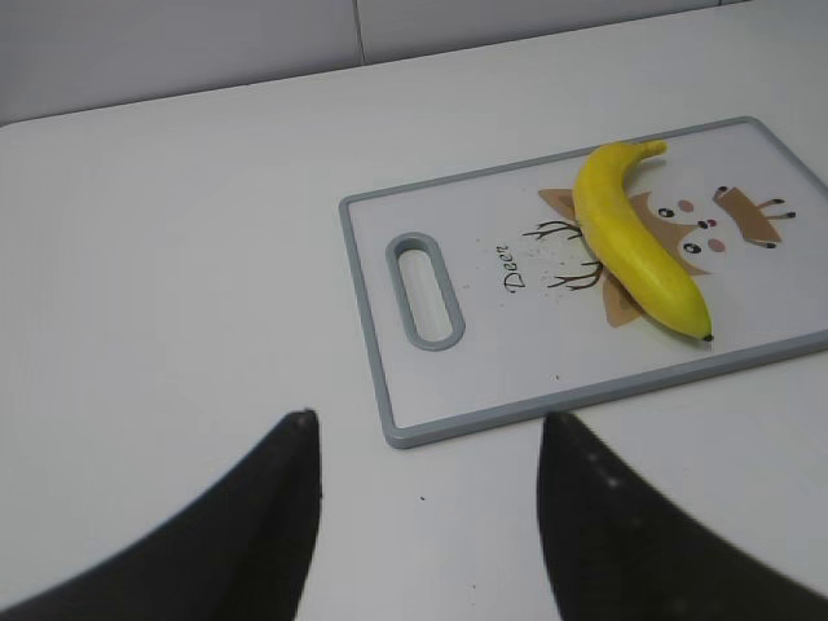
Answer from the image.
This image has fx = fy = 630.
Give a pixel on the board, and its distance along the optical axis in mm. 369,324, 429 millimetres
